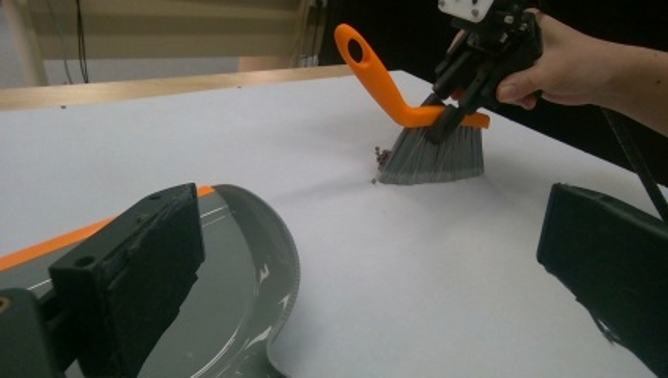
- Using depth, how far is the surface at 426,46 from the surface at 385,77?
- About 0.944 m
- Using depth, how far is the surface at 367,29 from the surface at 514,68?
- About 1.157 m
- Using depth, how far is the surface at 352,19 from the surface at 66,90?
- About 1.230 m
